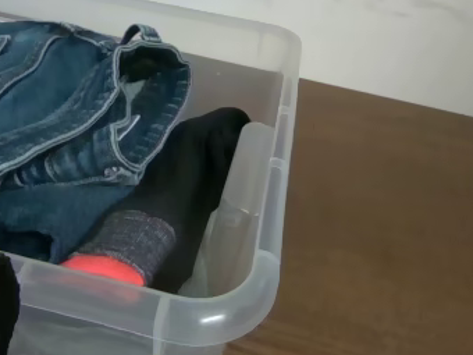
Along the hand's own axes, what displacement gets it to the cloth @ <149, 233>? left: 39 mm / down: 70 mm / forward: 99 mm
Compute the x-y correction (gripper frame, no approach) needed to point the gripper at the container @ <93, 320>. left: 39 mm / down: 37 mm
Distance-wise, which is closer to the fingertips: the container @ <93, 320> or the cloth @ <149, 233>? container
